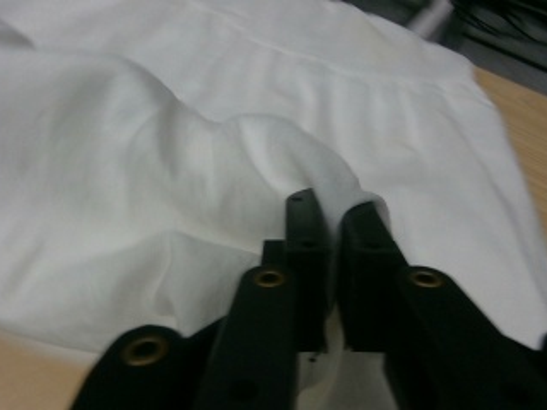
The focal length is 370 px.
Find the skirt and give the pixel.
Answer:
(269, 161)

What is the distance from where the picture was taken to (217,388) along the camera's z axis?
0.160 feet

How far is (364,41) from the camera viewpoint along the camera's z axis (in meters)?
0.36

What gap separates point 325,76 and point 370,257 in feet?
0.90

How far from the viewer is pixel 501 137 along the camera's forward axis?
10.95 inches

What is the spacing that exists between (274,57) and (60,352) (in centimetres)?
27.1

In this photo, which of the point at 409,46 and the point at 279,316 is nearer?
the point at 279,316

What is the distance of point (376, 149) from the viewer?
0.918ft

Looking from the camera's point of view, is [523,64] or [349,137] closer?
[349,137]

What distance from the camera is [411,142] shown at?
0.29 m

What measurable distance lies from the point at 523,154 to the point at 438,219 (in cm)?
12.0

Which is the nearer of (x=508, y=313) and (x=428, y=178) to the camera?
(x=508, y=313)

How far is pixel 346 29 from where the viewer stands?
0.37 metres

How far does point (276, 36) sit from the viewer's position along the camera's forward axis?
1.146ft

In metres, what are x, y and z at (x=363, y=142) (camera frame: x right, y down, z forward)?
(0.068, -0.047, 0.279)

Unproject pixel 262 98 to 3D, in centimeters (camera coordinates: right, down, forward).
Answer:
(-0.9, -8.5, 29.7)

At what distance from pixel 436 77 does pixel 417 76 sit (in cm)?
1.7

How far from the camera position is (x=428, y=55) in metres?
0.35
